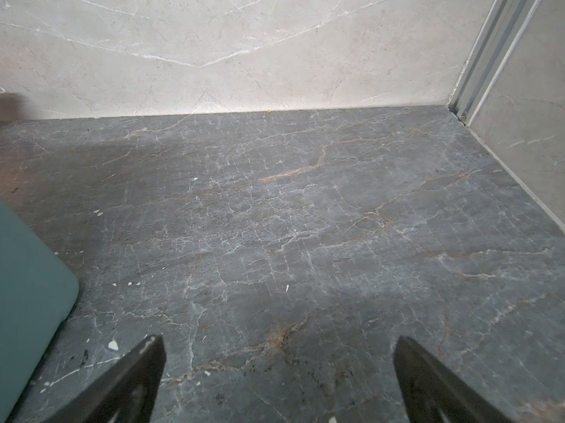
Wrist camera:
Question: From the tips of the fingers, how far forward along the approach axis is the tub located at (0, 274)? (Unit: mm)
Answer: 48 mm.

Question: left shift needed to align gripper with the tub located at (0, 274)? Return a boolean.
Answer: True

